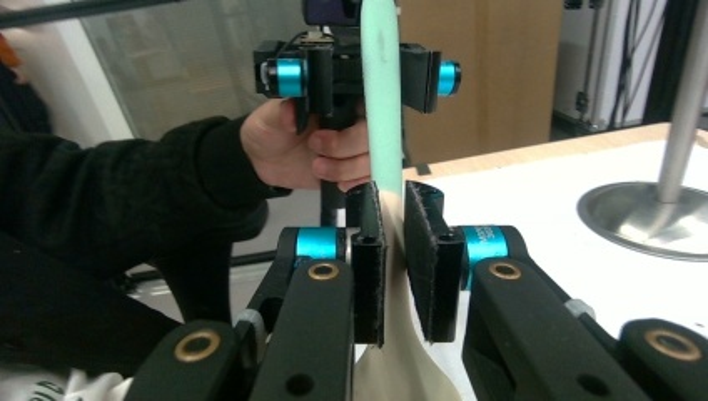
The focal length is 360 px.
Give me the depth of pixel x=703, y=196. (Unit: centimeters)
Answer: 36.9cm
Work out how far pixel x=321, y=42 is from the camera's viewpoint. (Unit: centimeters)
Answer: 22.1cm
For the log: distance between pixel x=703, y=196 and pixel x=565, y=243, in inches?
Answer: 6.1in
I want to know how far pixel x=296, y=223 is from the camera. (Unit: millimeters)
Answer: 1811mm
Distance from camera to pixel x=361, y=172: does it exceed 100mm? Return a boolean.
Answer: true
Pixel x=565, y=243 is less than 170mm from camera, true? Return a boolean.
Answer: false
